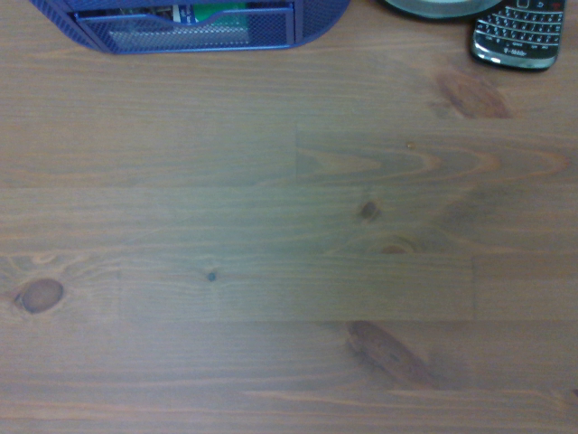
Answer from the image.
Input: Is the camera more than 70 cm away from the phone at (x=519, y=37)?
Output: no
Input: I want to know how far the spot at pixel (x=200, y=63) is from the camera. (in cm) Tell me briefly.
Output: Maybe 43.9 cm.
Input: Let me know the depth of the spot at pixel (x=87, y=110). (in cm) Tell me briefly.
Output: About 43.5 cm.
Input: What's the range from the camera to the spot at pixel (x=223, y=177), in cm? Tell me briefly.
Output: Close to 42.9 cm.
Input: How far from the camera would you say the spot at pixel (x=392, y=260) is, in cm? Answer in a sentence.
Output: The spot at pixel (x=392, y=260) sits about 41.9 cm away.
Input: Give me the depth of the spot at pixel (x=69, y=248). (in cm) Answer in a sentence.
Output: I'd estimate 42.3 cm.
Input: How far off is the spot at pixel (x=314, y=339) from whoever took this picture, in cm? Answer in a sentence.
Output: The spot at pixel (x=314, y=339) sits about 41.4 cm away.
